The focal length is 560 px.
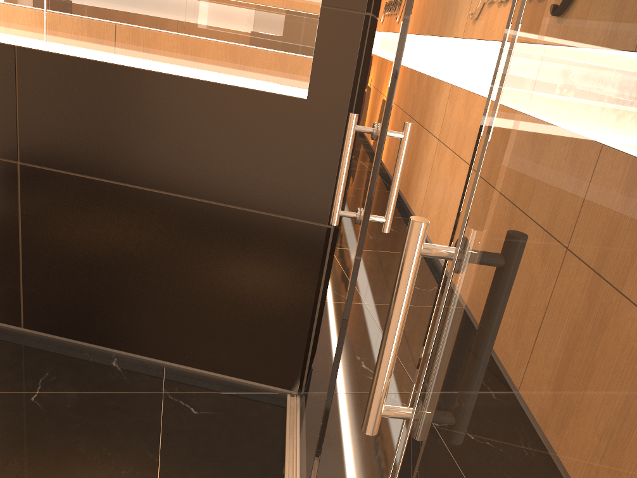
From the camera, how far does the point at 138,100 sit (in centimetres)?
240

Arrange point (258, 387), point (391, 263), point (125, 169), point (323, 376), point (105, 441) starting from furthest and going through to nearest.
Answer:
1. point (391, 263)
2. point (258, 387)
3. point (125, 169)
4. point (105, 441)
5. point (323, 376)

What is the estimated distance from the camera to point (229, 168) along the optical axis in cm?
244

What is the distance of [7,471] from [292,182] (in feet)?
5.15

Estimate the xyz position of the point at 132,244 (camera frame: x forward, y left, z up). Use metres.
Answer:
(2.64, 0.87, -0.02)

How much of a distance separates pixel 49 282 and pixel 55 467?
958 millimetres

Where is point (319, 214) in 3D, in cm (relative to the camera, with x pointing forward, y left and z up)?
(245, 0, 10)

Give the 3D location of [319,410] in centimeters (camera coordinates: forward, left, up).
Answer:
(185, 0, -57)

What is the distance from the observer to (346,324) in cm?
164

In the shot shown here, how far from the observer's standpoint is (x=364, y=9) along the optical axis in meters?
2.15

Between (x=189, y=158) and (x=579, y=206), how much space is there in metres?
2.22

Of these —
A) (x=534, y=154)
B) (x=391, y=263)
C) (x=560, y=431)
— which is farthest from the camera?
(x=391, y=263)

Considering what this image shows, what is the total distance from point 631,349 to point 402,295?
390 mm

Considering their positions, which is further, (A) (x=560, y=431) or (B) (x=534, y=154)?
(B) (x=534, y=154)

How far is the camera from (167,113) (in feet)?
7.89

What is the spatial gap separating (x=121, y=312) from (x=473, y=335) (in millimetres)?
2497

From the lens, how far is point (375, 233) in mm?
5378

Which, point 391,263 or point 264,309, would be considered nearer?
point 264,309

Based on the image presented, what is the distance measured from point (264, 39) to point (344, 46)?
0.32 meters

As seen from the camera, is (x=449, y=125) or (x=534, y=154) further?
(x=449, y=125)

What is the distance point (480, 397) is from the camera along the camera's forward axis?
1.70 ft

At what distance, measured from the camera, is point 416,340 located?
3.56 metres

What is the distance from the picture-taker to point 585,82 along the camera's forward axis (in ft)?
1.35
